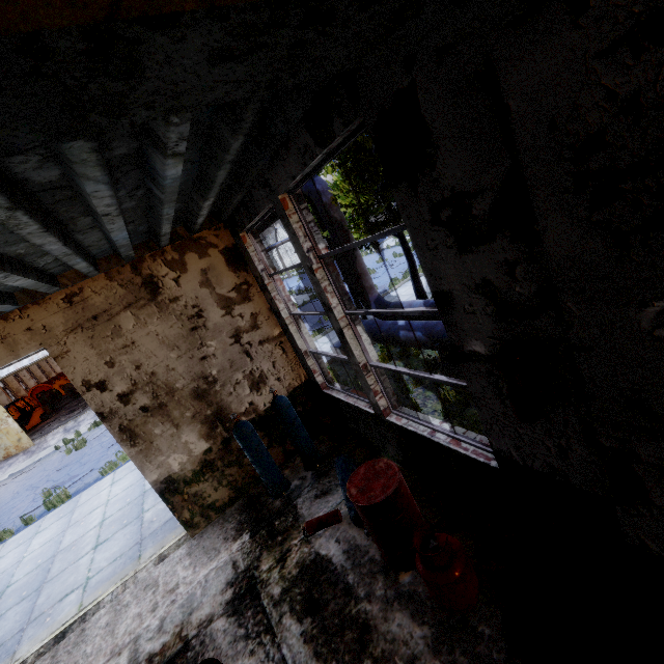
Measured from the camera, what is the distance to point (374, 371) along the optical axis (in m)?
4.44

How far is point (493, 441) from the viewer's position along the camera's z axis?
9.64 ft

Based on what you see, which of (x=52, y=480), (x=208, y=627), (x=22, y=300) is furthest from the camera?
(x=52, y=480)

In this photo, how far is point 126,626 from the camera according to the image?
184 inches

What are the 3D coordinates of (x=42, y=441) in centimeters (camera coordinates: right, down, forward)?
(-1661, 627, 1902)

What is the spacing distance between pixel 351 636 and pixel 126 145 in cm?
470

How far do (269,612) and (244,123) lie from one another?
16.5 feet

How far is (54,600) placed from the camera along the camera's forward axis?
19.9 ft

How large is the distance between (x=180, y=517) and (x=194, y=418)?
1.68 m

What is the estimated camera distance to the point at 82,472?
466 inches

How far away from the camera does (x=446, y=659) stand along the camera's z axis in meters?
2.84

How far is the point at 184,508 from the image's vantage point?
5684 mm

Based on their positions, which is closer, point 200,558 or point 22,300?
point 22,300

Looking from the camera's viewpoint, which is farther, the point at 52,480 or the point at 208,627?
the point at 52,480

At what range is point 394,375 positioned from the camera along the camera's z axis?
24.7 feet

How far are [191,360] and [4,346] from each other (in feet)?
7.79

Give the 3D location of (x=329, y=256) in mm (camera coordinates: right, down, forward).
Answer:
(-32, -928, 4098)

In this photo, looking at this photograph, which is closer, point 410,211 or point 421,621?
point 410,211

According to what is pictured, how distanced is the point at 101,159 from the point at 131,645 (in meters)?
5.82

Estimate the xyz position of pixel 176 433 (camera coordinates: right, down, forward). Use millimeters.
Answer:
(-2608, 1701, 5582)

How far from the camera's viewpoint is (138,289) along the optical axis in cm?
523

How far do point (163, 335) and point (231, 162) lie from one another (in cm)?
344

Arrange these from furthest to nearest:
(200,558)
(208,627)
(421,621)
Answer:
(200,558)
(208,627)
(421,621)
